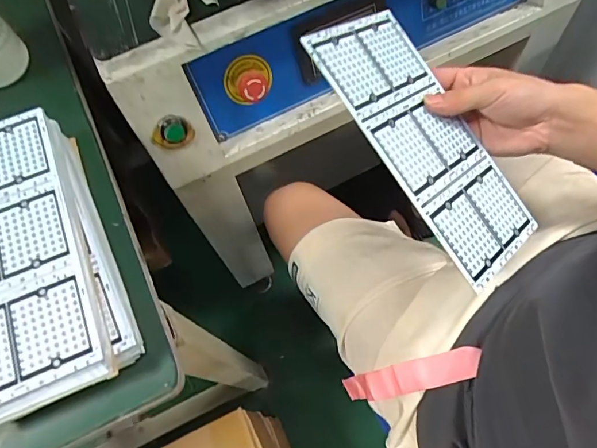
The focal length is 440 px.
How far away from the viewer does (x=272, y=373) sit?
103.8cm

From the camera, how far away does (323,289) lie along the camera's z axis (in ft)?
1.807

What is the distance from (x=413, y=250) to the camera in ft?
1.851

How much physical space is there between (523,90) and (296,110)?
33.7cm

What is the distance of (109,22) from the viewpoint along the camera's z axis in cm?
52.7

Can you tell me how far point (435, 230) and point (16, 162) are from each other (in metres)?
0.362

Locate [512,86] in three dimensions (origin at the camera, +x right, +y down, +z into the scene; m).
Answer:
(0.180, -0.115, 0.364)

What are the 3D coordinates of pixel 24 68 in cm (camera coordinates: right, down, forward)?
(-30.7, -17.5, 51.8)

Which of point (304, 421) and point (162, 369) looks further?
point (304, 421)

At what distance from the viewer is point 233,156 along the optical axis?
0.614m

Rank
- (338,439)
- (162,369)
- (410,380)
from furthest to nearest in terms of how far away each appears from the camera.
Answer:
(338,439), (410,380), (162,369)

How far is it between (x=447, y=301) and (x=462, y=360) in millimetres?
70

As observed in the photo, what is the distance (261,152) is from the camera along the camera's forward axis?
63.0 centimetres

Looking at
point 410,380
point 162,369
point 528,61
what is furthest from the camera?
point 528,61

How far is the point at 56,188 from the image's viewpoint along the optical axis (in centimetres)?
38.5

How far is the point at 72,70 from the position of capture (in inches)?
20.51

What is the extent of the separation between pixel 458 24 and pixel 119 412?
66.8cm

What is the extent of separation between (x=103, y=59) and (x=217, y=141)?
17.4cm

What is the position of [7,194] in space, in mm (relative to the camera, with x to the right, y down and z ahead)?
(-243, -24, 386)

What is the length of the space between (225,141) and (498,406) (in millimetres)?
469

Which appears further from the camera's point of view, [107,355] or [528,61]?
[528,61]

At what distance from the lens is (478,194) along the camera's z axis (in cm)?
37.6
